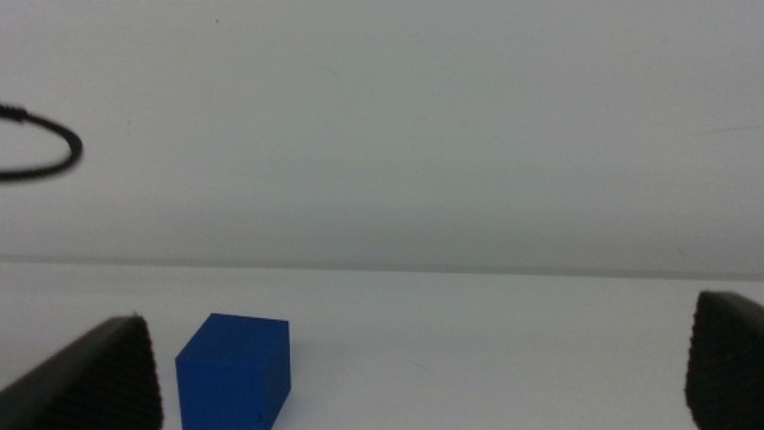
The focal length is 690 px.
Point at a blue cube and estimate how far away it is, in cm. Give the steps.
Pixel: (235, 357)
Endpoints: (177, 371), (290, 383)
Size in the image = sqrt((290 - 177)^2 + (383 - 371)^2) = 114 px
True size ≈ 7.0 cm
Depth = focal length * true size / size in the image = 690 * 7.0 / 114 = 42.4 cm
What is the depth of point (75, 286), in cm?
57.3
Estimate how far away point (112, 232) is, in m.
0.650
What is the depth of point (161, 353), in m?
0.485
